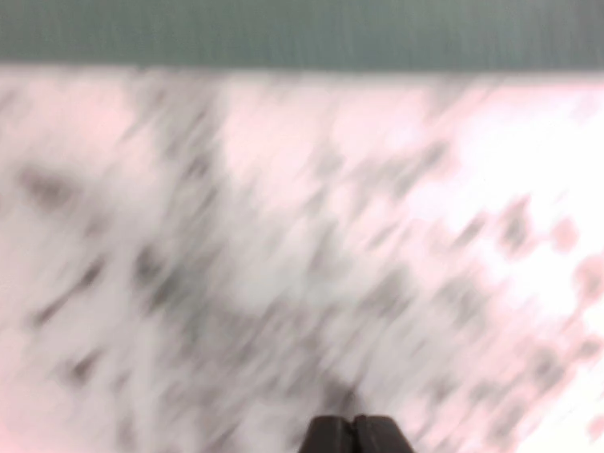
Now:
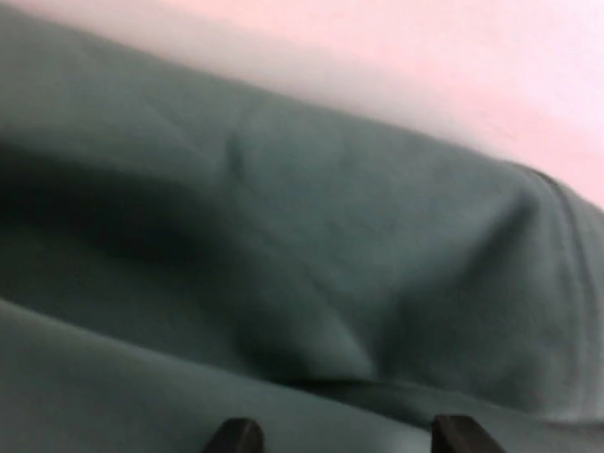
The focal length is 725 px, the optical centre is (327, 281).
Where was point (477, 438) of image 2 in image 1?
on the gripper
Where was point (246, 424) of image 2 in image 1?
on the gripper
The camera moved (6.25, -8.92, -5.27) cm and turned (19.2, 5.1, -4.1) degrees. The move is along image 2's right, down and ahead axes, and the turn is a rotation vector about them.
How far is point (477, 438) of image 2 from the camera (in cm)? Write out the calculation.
Match in image 1: it moves with the camera, so can't triangulate
Depth by eye: about 10.4 cm
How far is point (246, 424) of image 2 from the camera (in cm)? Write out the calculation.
Match in image 1: it moves with the camera, so can't triangulate
Depth by eye: about 11.2 cm
